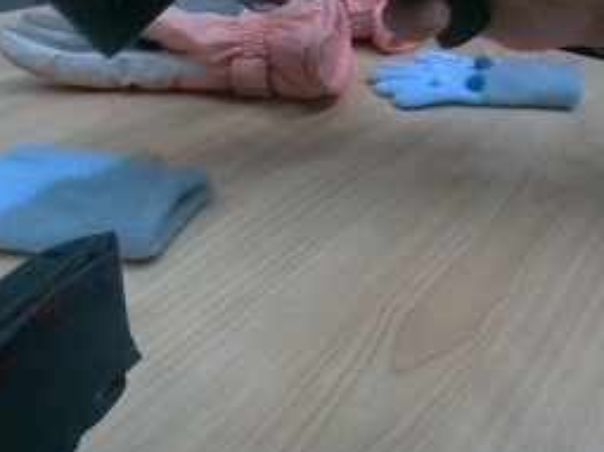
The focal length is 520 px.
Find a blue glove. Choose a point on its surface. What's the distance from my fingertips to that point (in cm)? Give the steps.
Where the fingertips would meet: at (373, 271), depth ≈ 11.4 cm
Blue glove: at (448, 76), depth ≈ 33.6 cm
Forward = object depth − fingertip depth = 33.6 − 11.4 = 22.2 cm
Right of the fingertips ≈ 6.9 cm
Down from the fingertips ≈ -11.3 cm
Straight-line distance = √(forward² + right² + down²) = √(22.2² + 6.9² + (-11.3)²) = 25.8 cm
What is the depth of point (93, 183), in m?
0.213
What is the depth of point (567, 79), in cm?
32.8
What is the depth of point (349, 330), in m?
0.172
